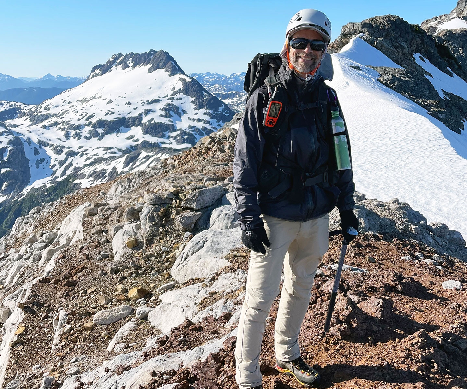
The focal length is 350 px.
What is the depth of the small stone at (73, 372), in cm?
628.1
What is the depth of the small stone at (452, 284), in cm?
666.0
